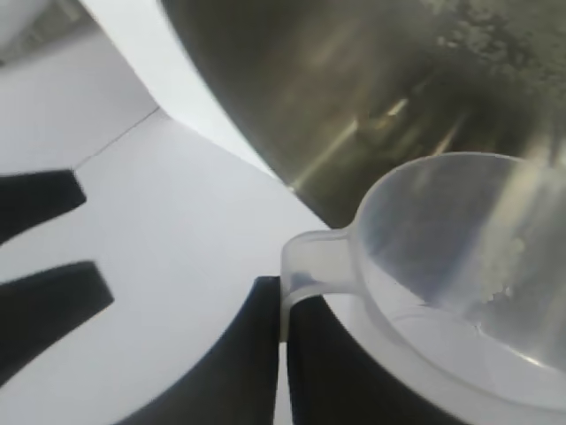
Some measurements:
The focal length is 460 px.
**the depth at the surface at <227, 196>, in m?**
Depth: 0.550 meters.

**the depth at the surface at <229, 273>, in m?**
Depth: 0.481 meters.

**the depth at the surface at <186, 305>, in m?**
Depth: 0.467 meters.

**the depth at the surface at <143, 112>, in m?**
Depth: 0.658 meters.

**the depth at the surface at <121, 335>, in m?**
Depth: 0.459 meters.

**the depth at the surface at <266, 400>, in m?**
Depth: 0.067 meters.

